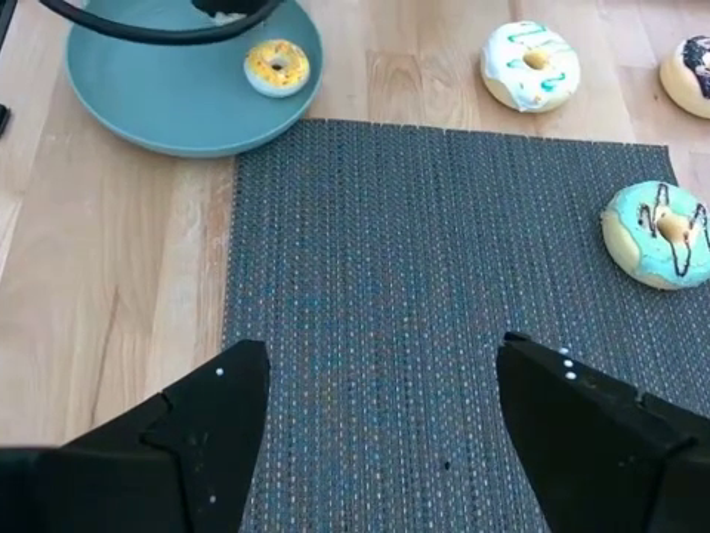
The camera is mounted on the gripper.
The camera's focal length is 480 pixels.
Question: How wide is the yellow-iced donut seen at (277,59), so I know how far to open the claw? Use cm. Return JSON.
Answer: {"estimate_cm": 4.8}

